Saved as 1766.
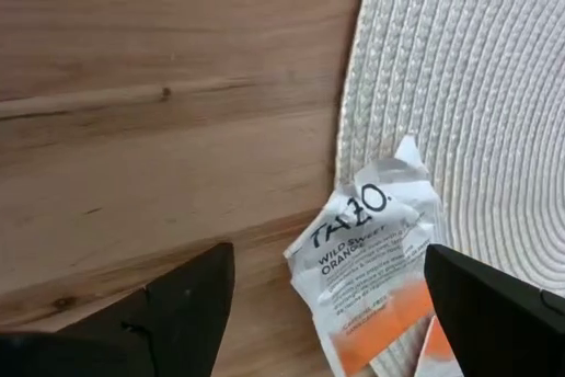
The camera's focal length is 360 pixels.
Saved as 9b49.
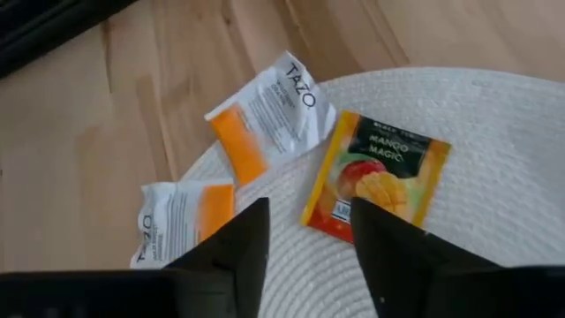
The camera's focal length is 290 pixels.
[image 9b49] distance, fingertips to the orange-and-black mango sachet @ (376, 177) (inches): 3
